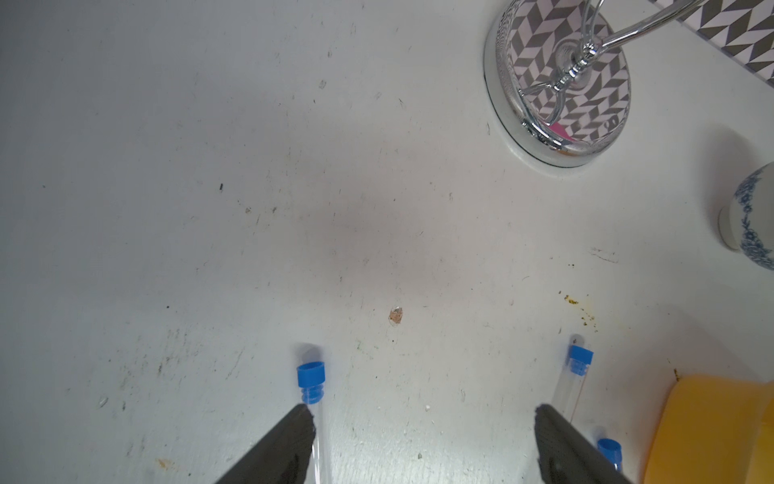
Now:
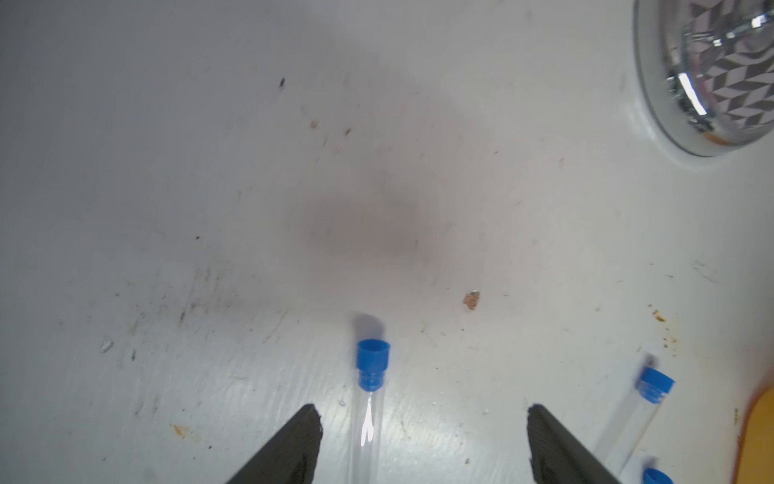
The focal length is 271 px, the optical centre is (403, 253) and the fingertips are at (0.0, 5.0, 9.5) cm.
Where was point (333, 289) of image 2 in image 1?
[277, 326]
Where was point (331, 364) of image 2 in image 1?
[284, 388]
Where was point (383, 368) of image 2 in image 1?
[320, 381]
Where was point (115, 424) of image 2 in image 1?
[111, 466]
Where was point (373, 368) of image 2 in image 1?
[310, 383]
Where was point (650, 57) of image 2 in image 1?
[504, 111]
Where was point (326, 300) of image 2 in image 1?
[272, 336]
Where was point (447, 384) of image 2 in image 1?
[387, 390]
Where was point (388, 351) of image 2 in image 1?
[322, 367]
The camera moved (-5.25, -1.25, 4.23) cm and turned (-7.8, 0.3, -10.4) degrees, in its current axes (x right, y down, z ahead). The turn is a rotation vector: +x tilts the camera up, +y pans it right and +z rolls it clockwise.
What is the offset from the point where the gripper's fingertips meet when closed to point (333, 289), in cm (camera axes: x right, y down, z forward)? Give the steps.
In image 1: (277, 326)
Lens distortion: small
With the camera's turn undone = (277, 326) rotated by (7.8, -0.3, 10.4) degrees = (270, 265)
Parallax in x = 270 − 333 = -63 px
Pixels from centre = 270 − 403 = -133 px
Depth = (focal length × move right − pixels from centre × move ahead) / parallax = (271 × (-5.25) − (-133) × 4.23) / (-63) = (-1422.75 − (-562.59)) / (-63) = -860.16 / (-63) = 13.7 cm
Right of the camera = (x − centre x) × depth / focal length = (333 − 403) × 13.7 / 271 = -3.5 cm
Down from the camera = (y − centre y) × depth / focal length = (289 − 253) × 13.7 / 271 = 1.8 cm
From the fingertips = (right, down, depth) − fingertips = (-3.5, 1.8, 13.7) − (0.0, 5.0, 9.5) = (-3.5, -3.2, 4.2) cm
Between the fingers? no
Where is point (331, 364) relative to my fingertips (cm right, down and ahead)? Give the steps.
In image 1: (284, 388)
Lens distortion: small
With the camera's turn undone = (284, 388) rotated by (7.8, -0.3, 10.4) degrees = (270, 323)
Parallax in x = 270 − 331 = -61 px
Pixels from centre = 270 − 403 = -133 px
Depth = (focal length × move right − pixels from centre × move ahead) / parallax = (271 × (-5.25) − (-133) × 4.23) / (-61) = (-1422.75 − (-562.59)) / (-61) = -860.16 / (-61) = 14.1 cm
Right of the camera ≈ -3.7 cm
Down from the camera ≈ 5.4 cm
From the fingertips = (right, down, depth) − fingertips = (-3.7, 5.4, 14.1) − (0.0, 5.0, 9.5) = (-3.7, 0.4, 4.6) cm
Between the fingers? no
